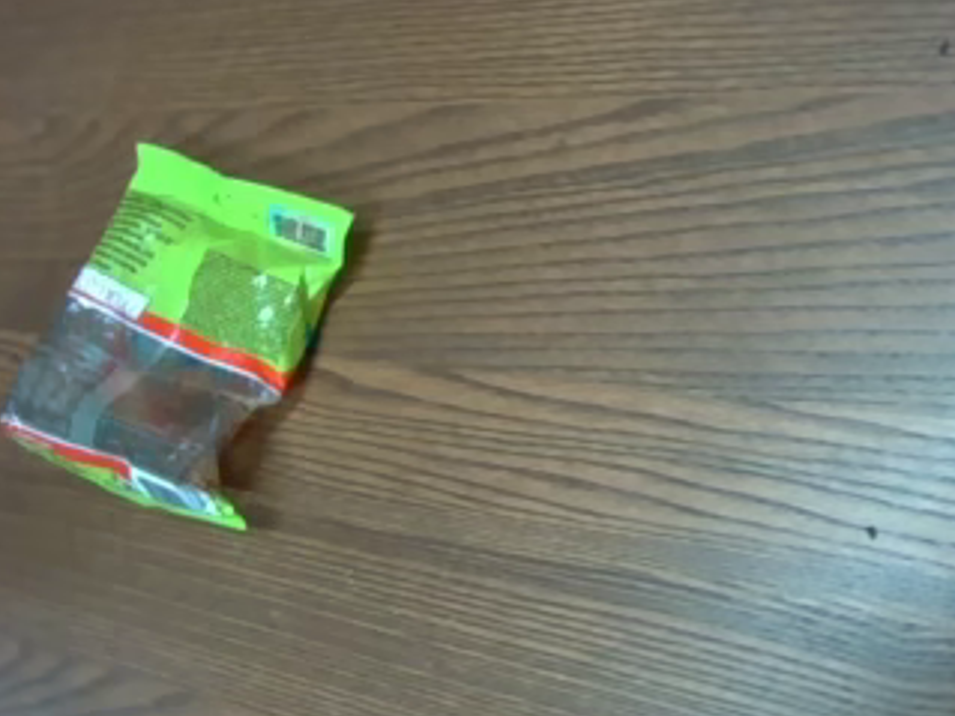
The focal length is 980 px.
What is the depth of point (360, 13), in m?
0.47
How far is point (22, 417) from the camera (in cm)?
43.5
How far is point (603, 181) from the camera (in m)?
0.41
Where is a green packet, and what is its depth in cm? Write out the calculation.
Position in the image: (169, 352)
Edges: (113, 493), (232, 180)
Apparent size = √((232 - 113)² + (493 - 180)²) = 335 px
Physical size ≈ 15.6 cm
Distance = focal length · physical size / apparent size = 980 · 15.6 / 335 = 45.6 cm
